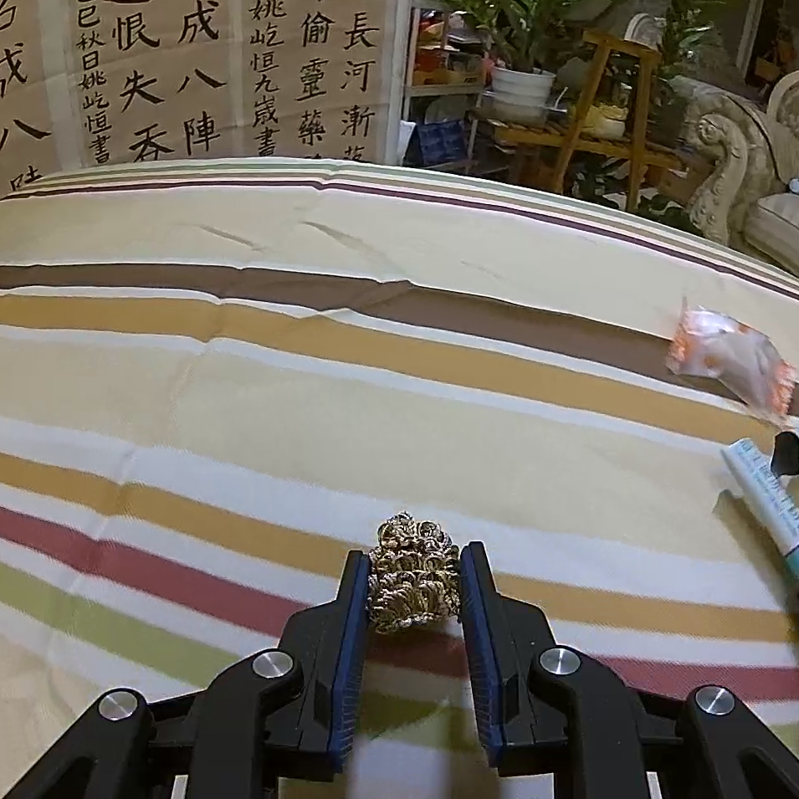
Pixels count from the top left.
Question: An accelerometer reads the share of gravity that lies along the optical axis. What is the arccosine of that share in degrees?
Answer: 46 degrees

